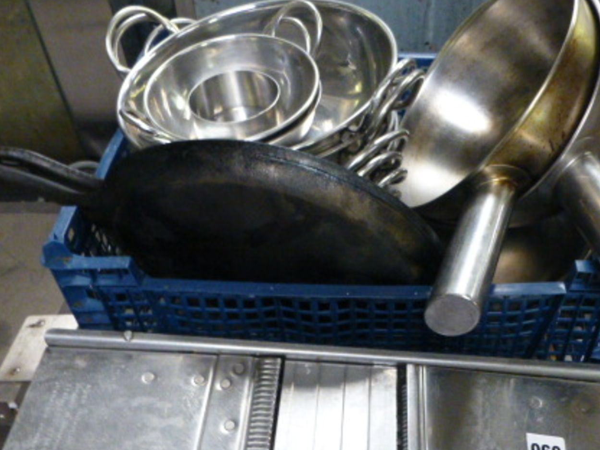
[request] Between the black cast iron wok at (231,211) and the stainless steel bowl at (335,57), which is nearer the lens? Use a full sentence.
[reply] Between the stainless steel bowl at (335,57) and the black cast iron wok at (231,211), the one closer to the camera is the black cast iron wok.
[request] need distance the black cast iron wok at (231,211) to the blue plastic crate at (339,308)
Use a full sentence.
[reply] The 3D distance between the black cast iron wok at (231,211) and the blue plastic crate at (339,308) comes to 0.111 m.
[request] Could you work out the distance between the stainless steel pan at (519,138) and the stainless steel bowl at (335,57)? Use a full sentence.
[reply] Taking depth into account, the stainless steel pan at (519,138) and the stainless steel bowl at (335,57) are 0.245 m apart.
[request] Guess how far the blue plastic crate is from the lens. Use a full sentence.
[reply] The blue plastic crate is at a depth of 0.628 m.
